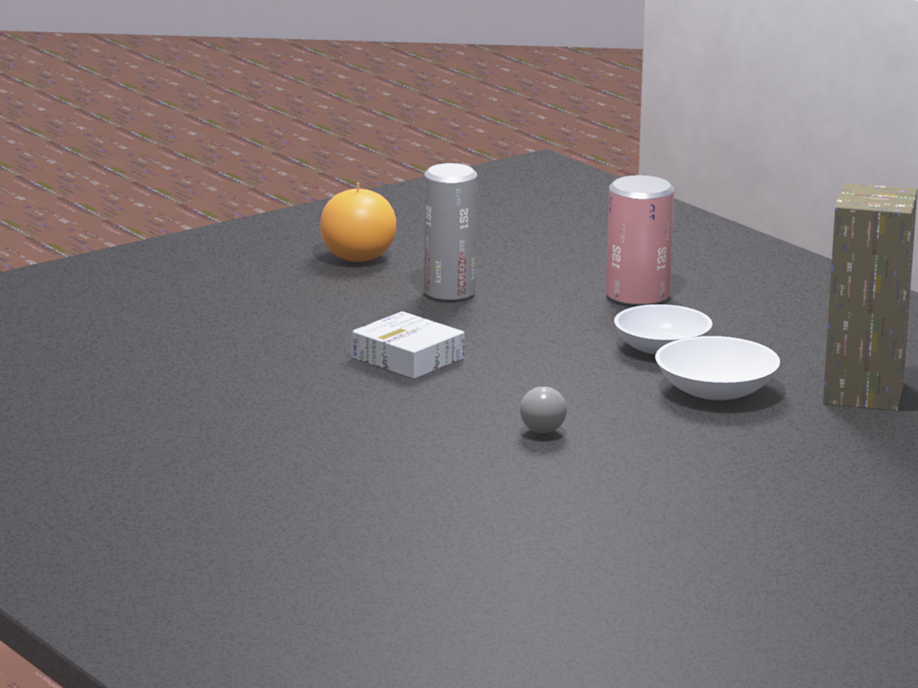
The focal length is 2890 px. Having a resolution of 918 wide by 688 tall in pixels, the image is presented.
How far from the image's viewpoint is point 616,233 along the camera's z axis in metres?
2.93

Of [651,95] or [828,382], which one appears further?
[651,95]

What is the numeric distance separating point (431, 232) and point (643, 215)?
0.22m

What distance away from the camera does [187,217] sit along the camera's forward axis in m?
5.39

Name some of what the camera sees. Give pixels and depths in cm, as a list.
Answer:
- bowl (717,366): 277.6 cm

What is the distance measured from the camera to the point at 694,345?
278.0 cm

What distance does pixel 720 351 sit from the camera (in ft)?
9.13

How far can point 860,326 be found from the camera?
8.782 feet

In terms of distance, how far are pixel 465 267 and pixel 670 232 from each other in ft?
0.69

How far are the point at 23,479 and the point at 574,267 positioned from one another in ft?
2.48

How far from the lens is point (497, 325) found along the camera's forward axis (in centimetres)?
289.6

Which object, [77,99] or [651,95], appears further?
[77,99]

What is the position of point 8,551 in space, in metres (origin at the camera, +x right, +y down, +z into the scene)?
(-0.374, 0.172, 2.395)

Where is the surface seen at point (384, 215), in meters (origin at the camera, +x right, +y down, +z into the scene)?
(-0.078, -0.135, 3.037)

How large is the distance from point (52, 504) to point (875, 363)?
77.4cm

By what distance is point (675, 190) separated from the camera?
352.1 cm

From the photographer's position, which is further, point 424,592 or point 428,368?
point 428,368

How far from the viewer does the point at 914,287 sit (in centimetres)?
322.7
